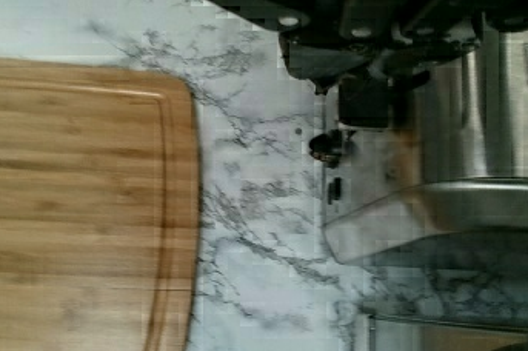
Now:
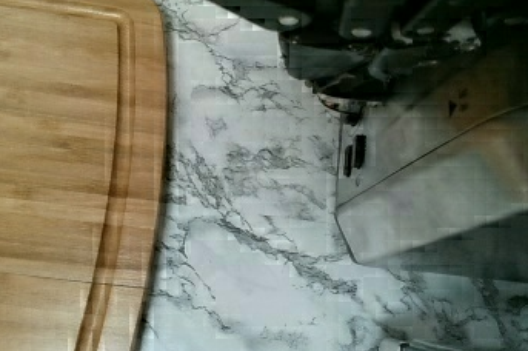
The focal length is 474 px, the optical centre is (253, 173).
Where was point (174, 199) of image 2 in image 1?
[205, 225]
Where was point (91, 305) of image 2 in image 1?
[155, 305]
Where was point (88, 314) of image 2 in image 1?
[154, 312]
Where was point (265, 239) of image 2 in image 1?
[272, 249]
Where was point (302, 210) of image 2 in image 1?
[298, 226]
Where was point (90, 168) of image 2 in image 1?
[147, 208]
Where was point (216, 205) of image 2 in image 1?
[235, 227]
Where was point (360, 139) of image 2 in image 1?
[337, 181]
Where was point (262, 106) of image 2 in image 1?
[265, 151]
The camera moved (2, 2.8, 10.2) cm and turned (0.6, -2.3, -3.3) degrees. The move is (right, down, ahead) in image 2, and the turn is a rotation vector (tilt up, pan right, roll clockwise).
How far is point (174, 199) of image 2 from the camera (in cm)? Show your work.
Match in image 1: (205, 225)
Lens distortion: small
With the camera's turn undone = (205, 225) rotated by (-0.6, 2.3, 3.3) degrees = (221, 228)
Shift in x = 221 - 174 = 47 px
Pixels from centre = 221 - 253 = -32 px
Depth = (focal length · move right - pixels from centre · move ahead) / shift = (474 · 2 - (-32) · 10.2) / 47 = (948 - (-326.4)) / 47 = 1274.4 / 47 = 27.1 cm
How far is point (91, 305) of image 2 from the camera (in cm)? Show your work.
Match in image 1: (155, 305)
Lens distortion: small
With the camera's turn undone = (155, 305) rotated by (-0.6, 2.3, 3.3) degrees = (167, 304)
Shift in x = 167 - 91 = 76 px
Pixels from centre = 167 - 253 = -86 px
Depth = (focal length · move right - pixels from centre · move ahead) / shift = (474 · 2 - (-86) · 10.2) / 76 = (948 - (-877.2)) / 76 = 1825.2 / 76 = 24.0 cm
